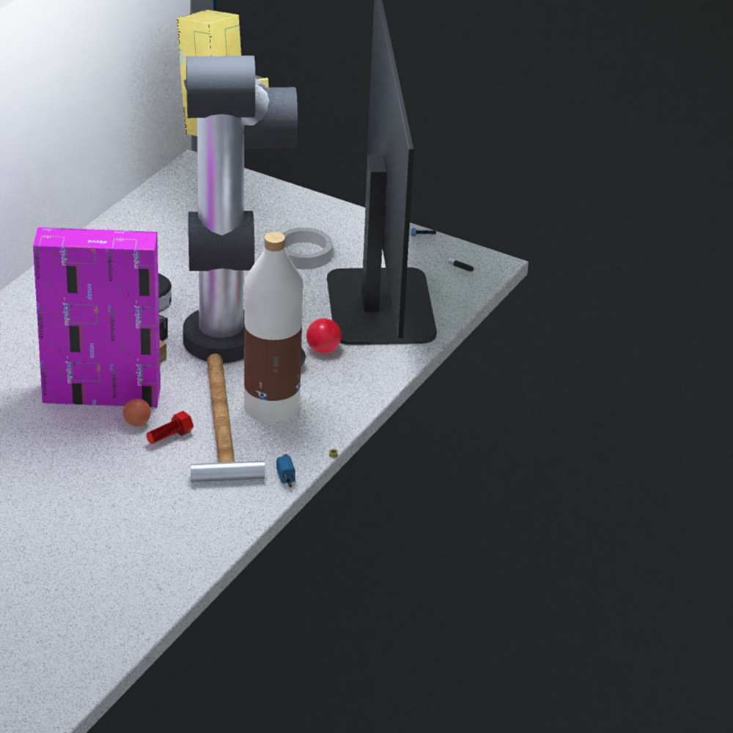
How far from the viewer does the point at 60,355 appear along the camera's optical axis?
10.996ft

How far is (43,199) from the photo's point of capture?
368.5 cm

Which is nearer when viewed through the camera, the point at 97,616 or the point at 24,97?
the point at 97,616

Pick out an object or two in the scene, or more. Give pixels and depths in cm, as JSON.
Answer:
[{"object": "bolt", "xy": [172, 427], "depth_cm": 333.1}]

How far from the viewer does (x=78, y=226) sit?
3.813 m

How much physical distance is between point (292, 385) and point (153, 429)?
226 millimetres

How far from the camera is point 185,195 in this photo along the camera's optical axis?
12.900ft

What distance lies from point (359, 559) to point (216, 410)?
42.21 inches

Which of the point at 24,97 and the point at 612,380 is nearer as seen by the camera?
the point at 24,97

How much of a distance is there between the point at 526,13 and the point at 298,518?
2437mm

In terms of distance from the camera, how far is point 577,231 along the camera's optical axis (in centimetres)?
542.1

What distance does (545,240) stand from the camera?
5381 mm

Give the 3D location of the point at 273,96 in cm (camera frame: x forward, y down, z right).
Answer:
(334.9, -41.6, -14.3)

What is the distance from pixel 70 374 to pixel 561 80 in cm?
298.6

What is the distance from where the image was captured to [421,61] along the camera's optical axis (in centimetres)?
613.0

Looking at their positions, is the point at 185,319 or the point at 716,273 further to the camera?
the point at 716,273

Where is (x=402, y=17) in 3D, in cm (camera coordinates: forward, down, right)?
(634.6, -101.6, 10.6)

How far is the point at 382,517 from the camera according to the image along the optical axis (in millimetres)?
4478
